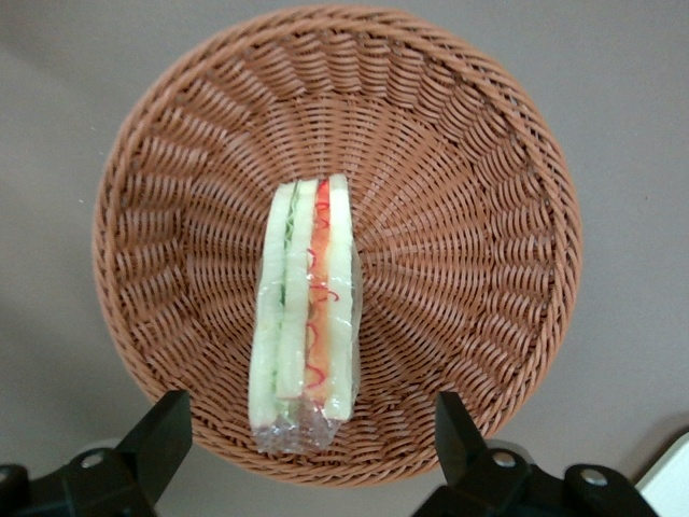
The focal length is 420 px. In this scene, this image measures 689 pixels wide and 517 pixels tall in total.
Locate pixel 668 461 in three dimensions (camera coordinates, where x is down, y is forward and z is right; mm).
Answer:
(150, 317, 244)

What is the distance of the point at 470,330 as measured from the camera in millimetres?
295

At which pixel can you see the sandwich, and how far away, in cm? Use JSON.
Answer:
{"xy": [306, 312], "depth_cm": 20.6}

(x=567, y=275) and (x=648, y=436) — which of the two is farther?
(x=648, y=436)

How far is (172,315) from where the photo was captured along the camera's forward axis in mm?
290

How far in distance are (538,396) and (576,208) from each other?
0.512 feet

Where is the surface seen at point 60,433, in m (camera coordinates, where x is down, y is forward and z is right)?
(0.137, 0.336, -0.232)

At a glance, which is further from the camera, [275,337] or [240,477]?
[240,477]

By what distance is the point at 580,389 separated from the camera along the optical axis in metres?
0.31

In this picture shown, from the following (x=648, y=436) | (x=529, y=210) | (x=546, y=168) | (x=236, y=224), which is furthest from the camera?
(x=648, y=436)

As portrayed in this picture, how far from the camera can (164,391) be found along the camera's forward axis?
10.59 inches

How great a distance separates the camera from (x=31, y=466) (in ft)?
1.12

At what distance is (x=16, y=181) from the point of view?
0.30 m

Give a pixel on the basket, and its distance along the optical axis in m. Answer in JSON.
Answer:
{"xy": [464, 215], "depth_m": 0.279}

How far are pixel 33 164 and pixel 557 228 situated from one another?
354mm

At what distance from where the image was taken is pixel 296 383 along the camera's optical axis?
0.19m

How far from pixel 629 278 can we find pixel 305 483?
26.8 cm

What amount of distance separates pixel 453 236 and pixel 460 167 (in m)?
0.05

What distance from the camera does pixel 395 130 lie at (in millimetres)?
273
